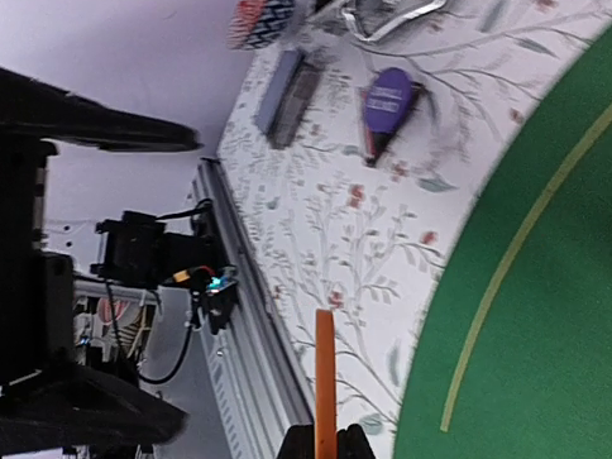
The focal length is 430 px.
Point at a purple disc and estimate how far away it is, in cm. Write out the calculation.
Position in the image: (390, 91)
Edges: (373, 132), (401, 69)
Size in the image = √((401 − 373)² + (132 − 69)²) = 69 px
Real size ≈ 4.6 cm
Depth = focal length × real size / size in the image = 430 × 4.6 / 69 = 28.7 cm
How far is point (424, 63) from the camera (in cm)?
27.0
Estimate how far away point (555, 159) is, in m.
0.18
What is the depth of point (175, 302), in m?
0.68
